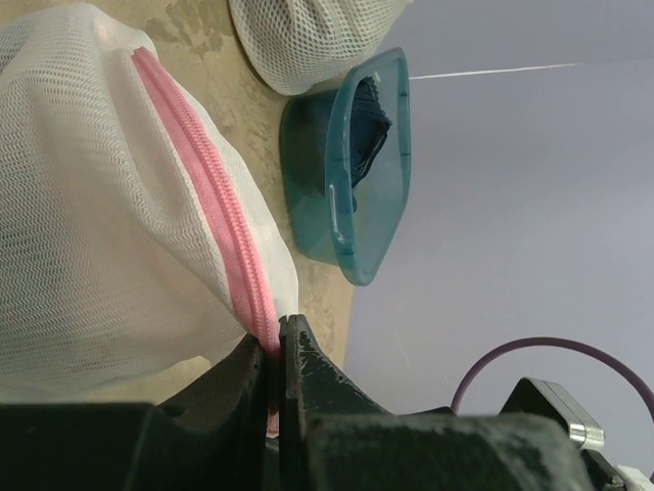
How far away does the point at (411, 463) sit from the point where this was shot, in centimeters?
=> That's 3.2 centimeters.
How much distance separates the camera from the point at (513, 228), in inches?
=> Maybe 30.3 inches.
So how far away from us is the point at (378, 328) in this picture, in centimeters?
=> I'd say 78.8 centimeters.
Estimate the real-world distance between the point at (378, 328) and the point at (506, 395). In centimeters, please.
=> About 22.8 centimeters, straight-line.
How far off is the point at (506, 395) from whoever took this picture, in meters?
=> The point at (506, 395) sits about 0.702 meters away.
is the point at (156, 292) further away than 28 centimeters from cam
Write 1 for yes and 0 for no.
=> 0
